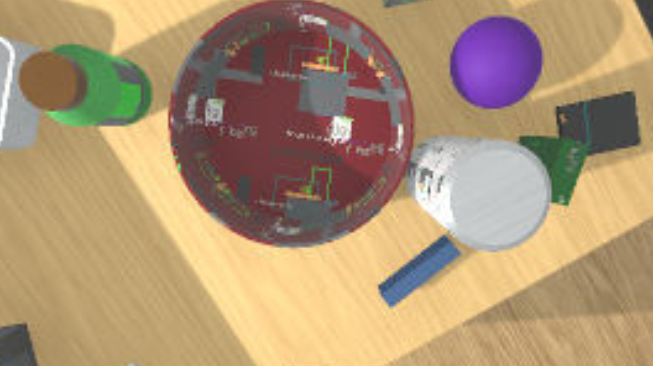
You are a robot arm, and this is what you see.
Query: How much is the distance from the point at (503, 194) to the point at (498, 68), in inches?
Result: 4.1
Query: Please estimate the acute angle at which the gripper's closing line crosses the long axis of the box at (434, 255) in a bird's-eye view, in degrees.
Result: 39
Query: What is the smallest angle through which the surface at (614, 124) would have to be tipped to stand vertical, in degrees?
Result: 90
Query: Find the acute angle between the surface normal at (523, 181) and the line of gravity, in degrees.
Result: 0
